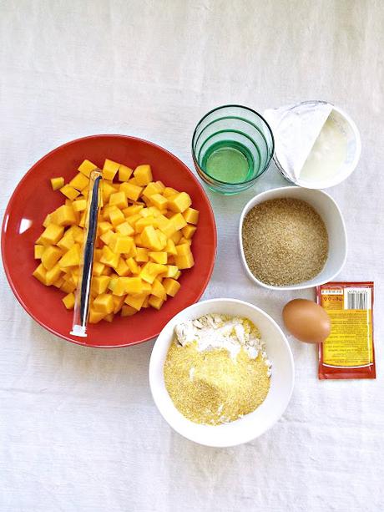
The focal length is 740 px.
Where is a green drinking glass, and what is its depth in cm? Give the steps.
Location: (232, 148)
Edge pixels: (219, 191), (244, 107)
Size in pixels = sqrt((244 - 219)^2 + (191 - 107)^2) = 88 px
Actual size ≈ 9.7 cm
Depth = focal length * actual size / size in pixels = 740 * 9.7 / 88 = 81.6 cm
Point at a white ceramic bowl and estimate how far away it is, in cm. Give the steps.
Location: (248, 421)
Edge pixels: (184, 436), (270, 317)
Size in pixels = sqrt((270 - 184)^2 + (436 - 317)^2) = 147 px
Actual size ≈ 15.1 cm
Depth = focal length * actual size / size in pixels = 740 * 15.1 / 147 = 76.0 cm
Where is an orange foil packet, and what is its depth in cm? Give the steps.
Location: (347, 331)
Edge pixels: (347, 282), (348, 377)
Size in pixels = sqrt((348 - 347)^2 + (377 - 282)^2) = 95 px
Actual size ≈ 10.7 cm
Depth = focal length * actual size / size in pixels = 740 * 10.7 / 95 = 83.3 cm
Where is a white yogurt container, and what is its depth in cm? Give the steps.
Location: (314, 144)
Edge pixels: (268, 109), (351, 172)
Size in pixels = sqrt((351 - 268)^2 + (172 - 109)^2) = 104 px
Actual size ≈ 11.0 cm
Depth = focal length * actual size / size in pixels = 740 * 11.0 / 104 = 78.3 cm
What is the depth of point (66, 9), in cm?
83.6
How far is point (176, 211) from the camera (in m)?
0.79
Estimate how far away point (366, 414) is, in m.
0.84
